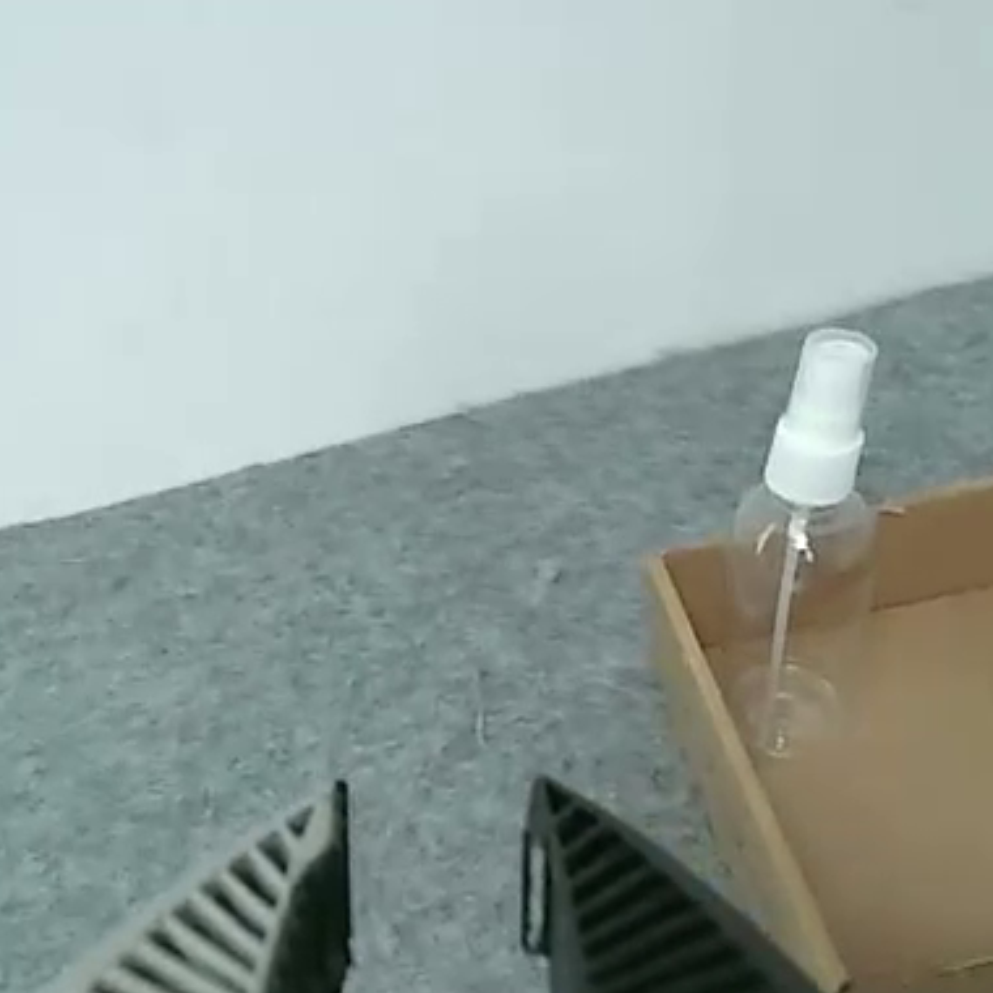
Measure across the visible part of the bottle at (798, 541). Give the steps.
Physical size ≈ 3.6 cm
Edge pixels: (734, 537), (870, 546)
Size in pixels = √((870 − 734)² + (546 − 537)²) = 136 px
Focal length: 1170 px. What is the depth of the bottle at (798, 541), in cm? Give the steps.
Depth = focal length × physical size ÷ size in pixels = 1170 × 3.6 ÷ 136 = 31.0 cm
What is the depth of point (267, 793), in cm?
37.1
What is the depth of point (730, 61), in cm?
45.4
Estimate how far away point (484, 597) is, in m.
0.415
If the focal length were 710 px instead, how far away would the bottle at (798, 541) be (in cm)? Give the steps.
Depth = focal length × physical size ÷ size in pixels = 710 × 3.6 ÷ 136 = 18.8 cm
